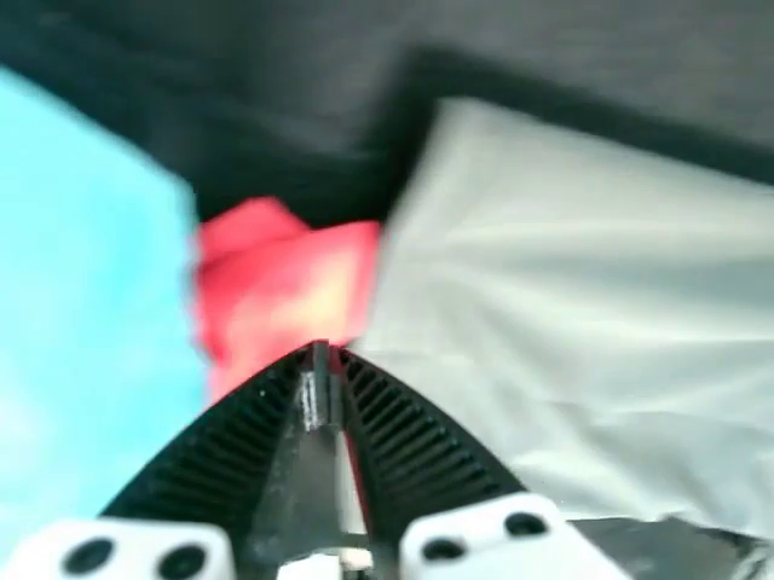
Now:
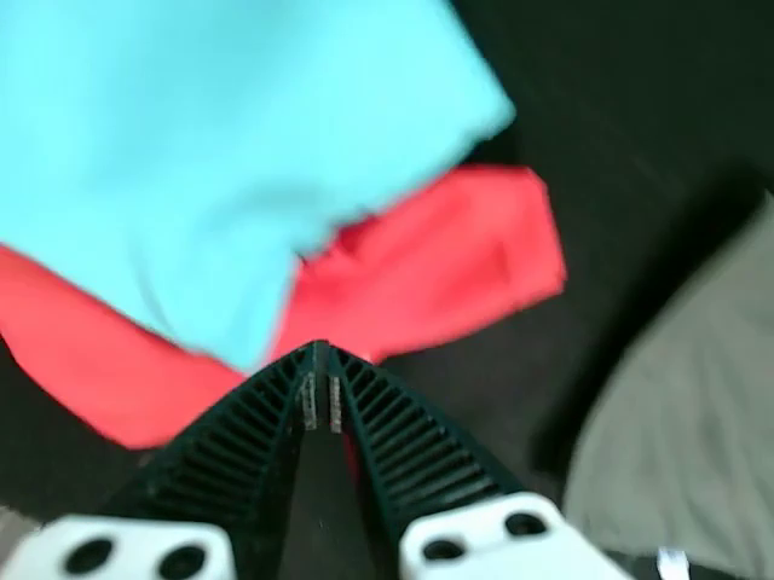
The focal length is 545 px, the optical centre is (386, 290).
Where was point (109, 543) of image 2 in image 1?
on the gripper
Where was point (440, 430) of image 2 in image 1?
on the gripper
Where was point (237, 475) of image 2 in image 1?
on the gripper
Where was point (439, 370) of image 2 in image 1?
hidden
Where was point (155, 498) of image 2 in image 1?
on the gripper
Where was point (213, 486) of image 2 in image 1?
on the gripper
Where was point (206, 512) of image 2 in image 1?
on the gripper
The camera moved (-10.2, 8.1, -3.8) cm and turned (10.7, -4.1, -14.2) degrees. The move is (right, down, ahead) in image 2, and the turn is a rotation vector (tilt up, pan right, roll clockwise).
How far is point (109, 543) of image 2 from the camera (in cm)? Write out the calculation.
Match in image 1: it moves with the camera, so can't triangulate
Estimated depth ≈ 7.0 cm
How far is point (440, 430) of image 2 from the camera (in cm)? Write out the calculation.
Match in image 1: it moves with the camera, so can't triangulate
Estimated depth ≈ 9.5 cm
